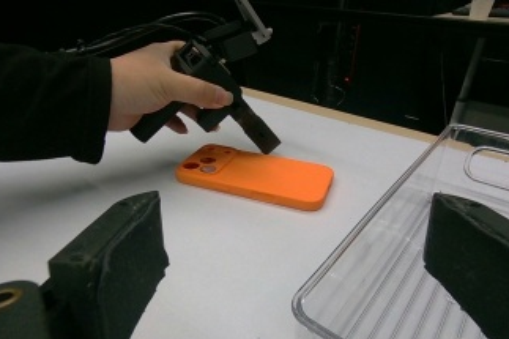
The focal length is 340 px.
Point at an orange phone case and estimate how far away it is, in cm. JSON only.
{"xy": [279, 180], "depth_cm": 32.8}
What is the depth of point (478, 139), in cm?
28.6
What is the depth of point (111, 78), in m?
0.275
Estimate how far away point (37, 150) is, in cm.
27.1
